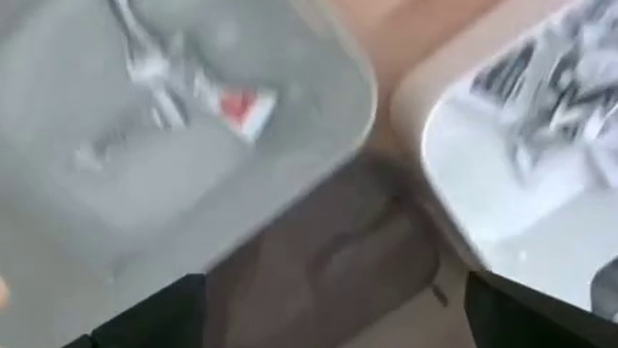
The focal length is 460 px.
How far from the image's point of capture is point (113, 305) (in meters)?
0.226

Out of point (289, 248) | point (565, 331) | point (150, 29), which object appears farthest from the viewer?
point (289, 248)

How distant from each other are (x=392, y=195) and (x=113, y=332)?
0.216 m

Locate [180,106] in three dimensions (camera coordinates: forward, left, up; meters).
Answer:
(0.241, 0.067, 0.035)

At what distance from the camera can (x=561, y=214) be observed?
0.273 m

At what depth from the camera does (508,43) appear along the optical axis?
18.7cm

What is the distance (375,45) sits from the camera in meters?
0.245

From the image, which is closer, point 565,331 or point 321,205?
point 565,331

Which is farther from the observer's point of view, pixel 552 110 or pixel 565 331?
pixel 552 110

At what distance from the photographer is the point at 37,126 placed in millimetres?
236

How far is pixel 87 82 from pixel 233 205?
0.319 ft

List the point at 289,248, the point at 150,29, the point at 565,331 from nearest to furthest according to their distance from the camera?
the point at 565,331 → the point at 150,29 → the point at 289,248

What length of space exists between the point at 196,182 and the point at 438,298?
0.558ft

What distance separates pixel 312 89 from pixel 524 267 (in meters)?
0.143

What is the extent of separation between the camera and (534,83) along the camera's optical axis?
25.4 cm

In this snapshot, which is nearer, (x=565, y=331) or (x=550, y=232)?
(x=565, y=331)

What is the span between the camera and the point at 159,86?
236 millimetres

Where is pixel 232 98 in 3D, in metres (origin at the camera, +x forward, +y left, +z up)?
(0.240, 0.040, 0.039)

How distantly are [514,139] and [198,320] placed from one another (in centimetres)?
22.0

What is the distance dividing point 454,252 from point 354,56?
0.160 meters

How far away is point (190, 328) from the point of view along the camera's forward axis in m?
0.090

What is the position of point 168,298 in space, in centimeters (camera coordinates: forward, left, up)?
(8.7, 2.7, -2.4)

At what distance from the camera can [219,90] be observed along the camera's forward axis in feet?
0.786
